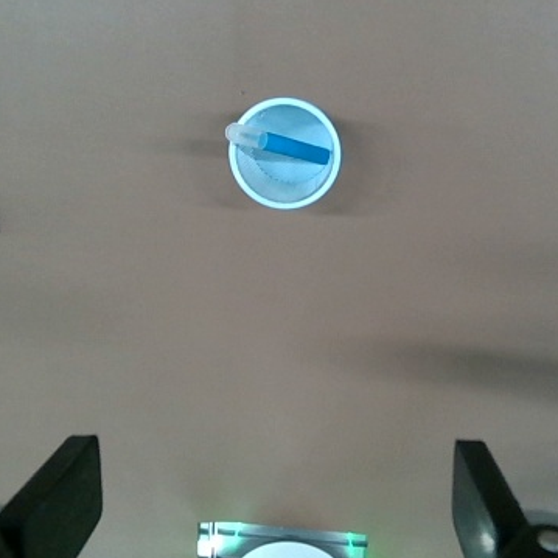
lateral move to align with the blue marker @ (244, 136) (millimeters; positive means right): -48
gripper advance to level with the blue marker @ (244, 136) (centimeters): 33.0
